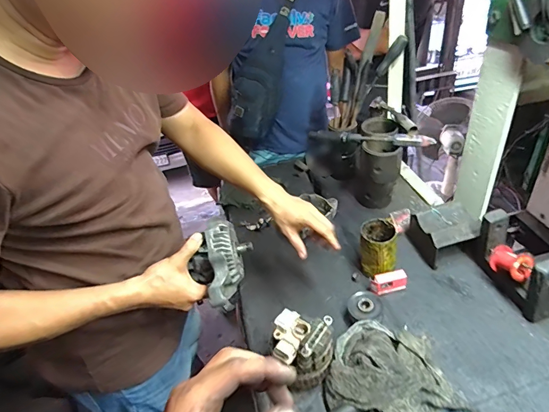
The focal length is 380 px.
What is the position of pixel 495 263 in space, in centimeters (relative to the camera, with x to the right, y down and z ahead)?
(44.1, 11.5, 74.4)

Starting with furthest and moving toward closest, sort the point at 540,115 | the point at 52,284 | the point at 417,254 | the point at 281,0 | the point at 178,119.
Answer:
the point at 540,115 > the point at 281,0 > the point at 417,254 > the point at 178,119 > the point at 52,284

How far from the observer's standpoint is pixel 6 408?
166.7 centimetres

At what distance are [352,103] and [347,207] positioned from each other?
11.46 inches

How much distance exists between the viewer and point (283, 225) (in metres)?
0.74

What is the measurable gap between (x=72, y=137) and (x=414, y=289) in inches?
27.44

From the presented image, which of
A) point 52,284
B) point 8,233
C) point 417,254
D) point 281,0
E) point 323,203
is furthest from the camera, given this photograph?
point 281,0

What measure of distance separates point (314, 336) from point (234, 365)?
35.4 cm

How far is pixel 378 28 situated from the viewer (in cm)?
94.6

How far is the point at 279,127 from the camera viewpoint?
1283mm

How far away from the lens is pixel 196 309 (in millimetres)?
1024

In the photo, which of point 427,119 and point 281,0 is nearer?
point 281,0

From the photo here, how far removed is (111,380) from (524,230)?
4.489ft

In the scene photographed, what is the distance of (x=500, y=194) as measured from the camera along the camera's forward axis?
89.54 inches

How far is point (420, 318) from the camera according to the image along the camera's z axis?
0.75 meters

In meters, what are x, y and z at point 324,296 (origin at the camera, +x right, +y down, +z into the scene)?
(0.109, 0.195, 0.822)

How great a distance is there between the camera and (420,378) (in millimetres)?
597

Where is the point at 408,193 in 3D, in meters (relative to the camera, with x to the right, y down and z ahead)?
(0.376, -0.036, 1.042)

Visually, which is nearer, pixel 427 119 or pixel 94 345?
pixel 94 345

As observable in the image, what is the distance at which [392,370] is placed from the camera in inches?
24.11

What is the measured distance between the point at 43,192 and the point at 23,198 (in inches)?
0.86

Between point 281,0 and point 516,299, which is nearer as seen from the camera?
point 516,299

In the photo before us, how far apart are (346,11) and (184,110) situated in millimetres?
814
